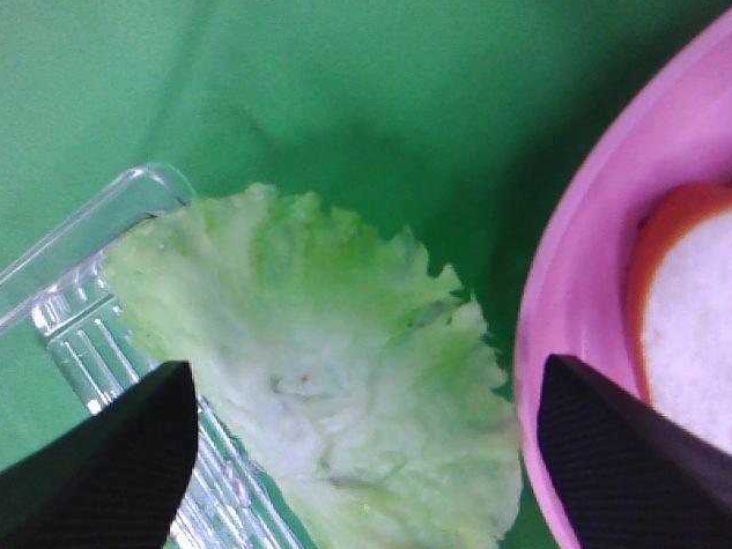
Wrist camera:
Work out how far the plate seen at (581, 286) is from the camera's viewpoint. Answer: I'd say 13.8 cm.
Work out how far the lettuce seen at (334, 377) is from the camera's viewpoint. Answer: I'd say 13.2 cm.
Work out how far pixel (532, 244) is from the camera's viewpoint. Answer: I'd say 16.2 cm.
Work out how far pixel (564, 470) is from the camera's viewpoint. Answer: I'd say 11.0 cm.
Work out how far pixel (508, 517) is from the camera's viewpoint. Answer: I'd say 13.3 cm.
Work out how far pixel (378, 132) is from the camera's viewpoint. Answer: I'd say 16.6 cm.
